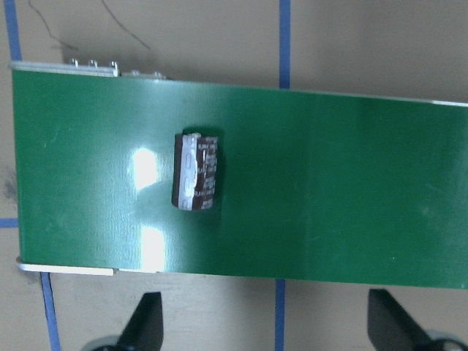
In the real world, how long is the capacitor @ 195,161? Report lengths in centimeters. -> Around 5 centimeters long.
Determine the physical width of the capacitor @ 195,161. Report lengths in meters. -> I'd put it at 0.03 meters.
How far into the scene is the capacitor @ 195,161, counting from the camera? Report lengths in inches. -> 9 inches from the camera.
